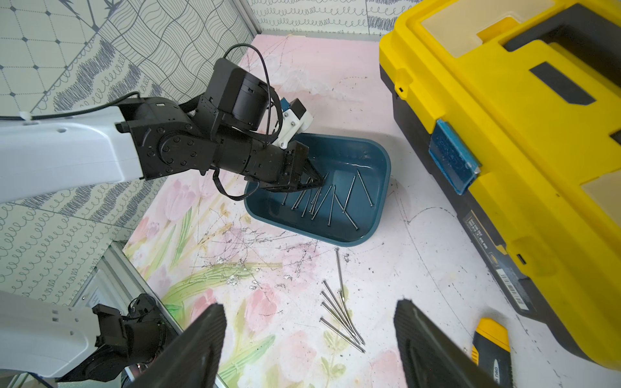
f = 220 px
<question>What is the direct line distance between the point at (525, 111) and the yellow-and-black utility knife at (490, 352) (centimetres)?</question>
<answer>24.8</answer>
<question>The yellow-lidded black toolbox at (504, 134): less than 10 centimetres from camera? Yes or no?</question>
<answer>No.</answer>
<question>Which one is less deep in the scene, the point at (99, 203) or the point at (415, 326)?</question>
<answer>point at (415, 326)</answer>
<question>How far from the camera would you say the yellow-and-black utility knife at (490, 352) is (centimetres)?</question>
<answer>24.9</answer>
